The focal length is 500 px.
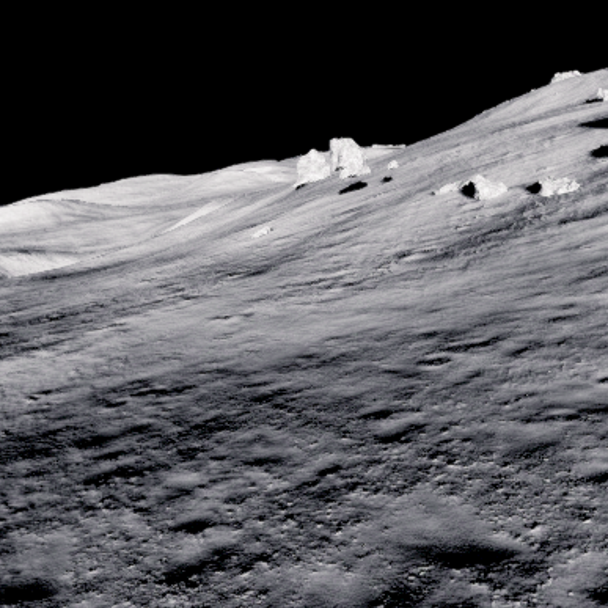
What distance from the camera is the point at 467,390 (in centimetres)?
999

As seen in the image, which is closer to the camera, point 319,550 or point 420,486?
point 319,550

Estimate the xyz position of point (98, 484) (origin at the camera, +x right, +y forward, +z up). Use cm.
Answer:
(-399, 941, -351)

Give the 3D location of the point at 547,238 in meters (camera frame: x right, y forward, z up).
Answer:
(9.43, 20.22, 2.52)

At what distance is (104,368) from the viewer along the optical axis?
60.7 ft

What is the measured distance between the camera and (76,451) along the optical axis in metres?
11.3

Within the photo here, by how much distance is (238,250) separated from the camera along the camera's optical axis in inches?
1688

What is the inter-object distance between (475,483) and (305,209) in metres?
46.5

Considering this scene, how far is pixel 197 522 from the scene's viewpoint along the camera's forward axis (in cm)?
750

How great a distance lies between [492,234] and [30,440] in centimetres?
2018

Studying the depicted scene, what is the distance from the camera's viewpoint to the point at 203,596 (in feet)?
19.4

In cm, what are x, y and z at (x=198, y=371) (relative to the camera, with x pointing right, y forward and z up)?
(-330, 1546, -213)

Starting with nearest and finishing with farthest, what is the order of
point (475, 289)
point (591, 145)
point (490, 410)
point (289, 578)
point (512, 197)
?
point (289, 578), point (490, 410), point (475, 289), point (512, 197), point (591, 145)

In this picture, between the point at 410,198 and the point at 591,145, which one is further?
the point at 410,198

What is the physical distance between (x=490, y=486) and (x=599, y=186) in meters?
22.5

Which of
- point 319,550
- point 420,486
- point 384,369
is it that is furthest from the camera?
point 384,369

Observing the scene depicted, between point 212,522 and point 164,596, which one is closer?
point 164,596

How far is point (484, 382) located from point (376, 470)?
3496mm

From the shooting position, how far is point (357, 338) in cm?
1496

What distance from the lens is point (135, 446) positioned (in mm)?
10853

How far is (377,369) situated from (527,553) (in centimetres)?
670

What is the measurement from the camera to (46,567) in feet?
23.2

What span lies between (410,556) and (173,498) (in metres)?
4.25
